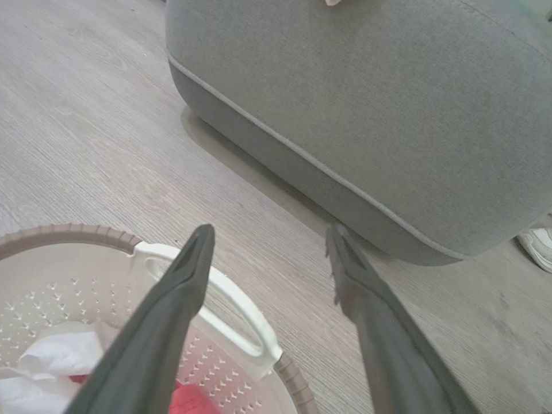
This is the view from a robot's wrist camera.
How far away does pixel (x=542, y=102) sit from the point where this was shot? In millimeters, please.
The camera is 252 mm from pixel (x=542, y=102).

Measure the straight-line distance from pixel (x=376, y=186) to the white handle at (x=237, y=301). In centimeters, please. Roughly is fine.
Looks like 27 cm.

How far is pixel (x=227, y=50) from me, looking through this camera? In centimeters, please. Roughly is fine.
About 37 cm.

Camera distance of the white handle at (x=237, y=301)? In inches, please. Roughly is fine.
Somewhere near 7 in.

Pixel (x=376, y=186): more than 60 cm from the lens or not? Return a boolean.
False

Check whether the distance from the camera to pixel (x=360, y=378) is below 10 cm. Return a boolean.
False

